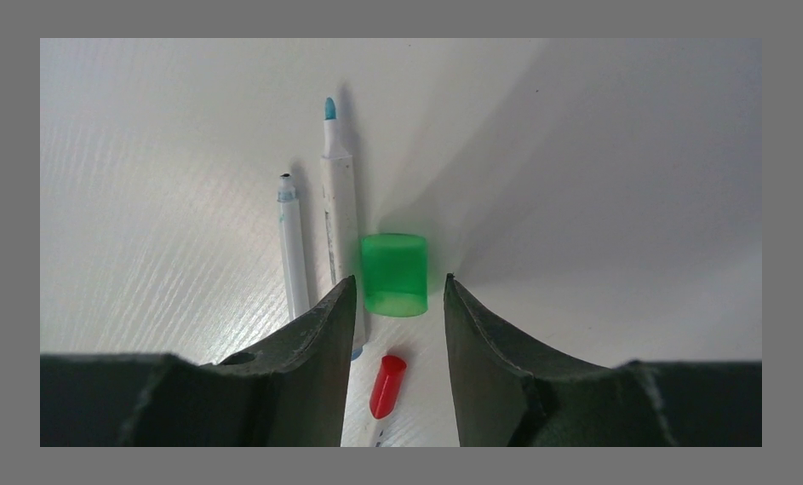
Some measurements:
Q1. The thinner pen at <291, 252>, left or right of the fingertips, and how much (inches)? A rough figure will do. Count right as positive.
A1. -2

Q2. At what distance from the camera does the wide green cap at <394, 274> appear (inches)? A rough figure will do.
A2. 6

